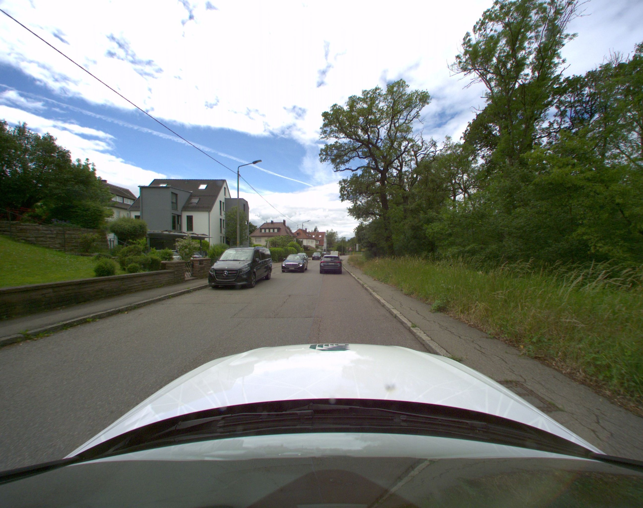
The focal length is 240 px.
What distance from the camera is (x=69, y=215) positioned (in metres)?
12.7

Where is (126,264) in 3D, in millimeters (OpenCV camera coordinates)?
(-7958, 462, 9577)

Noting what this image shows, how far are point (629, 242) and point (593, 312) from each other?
6375 mm

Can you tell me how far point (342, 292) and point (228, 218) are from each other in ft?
109

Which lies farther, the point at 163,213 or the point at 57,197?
the point at 163,213

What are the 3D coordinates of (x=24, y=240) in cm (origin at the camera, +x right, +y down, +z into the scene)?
(-1202, -45, 958)

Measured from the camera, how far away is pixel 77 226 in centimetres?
1224

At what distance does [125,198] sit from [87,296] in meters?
46.1

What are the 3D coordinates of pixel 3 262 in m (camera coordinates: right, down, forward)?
(-9.84, 0.31, 7.34)

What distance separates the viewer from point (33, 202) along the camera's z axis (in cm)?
1262

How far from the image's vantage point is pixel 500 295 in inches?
181

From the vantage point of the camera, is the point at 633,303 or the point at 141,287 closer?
the point at 633,303

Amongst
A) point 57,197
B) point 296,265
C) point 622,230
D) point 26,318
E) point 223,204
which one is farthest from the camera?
point 223,204

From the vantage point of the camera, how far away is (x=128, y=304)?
6.78 m

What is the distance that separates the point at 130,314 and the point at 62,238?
29.9 ft

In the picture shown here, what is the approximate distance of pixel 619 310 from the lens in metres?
3.16

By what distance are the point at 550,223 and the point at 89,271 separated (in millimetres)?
16657

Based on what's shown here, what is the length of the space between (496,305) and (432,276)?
3.50 metres

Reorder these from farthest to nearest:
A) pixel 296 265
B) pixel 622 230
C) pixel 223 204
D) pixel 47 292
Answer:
pixel 223 204
pixel 296 265
pixel 622 230
pixel 47 292

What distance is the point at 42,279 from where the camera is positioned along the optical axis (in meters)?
6.84

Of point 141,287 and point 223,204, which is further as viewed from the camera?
point 223,204

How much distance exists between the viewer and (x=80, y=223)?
12604 millimetres

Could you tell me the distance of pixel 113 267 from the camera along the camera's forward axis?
337 inches
